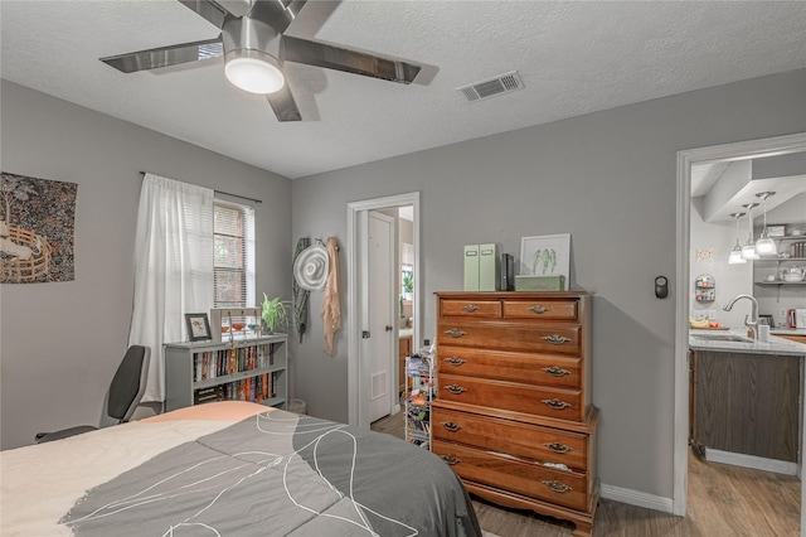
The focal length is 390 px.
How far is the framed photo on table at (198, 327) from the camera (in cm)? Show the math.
Edges: (198, 313), (198, 341)
True size ~ 22.7 cm
Size in the image = 341 - 313 = 28 px
Distance = focal length * true size / size in the image = 390 * 22.7 / 28 = 316.2 cm
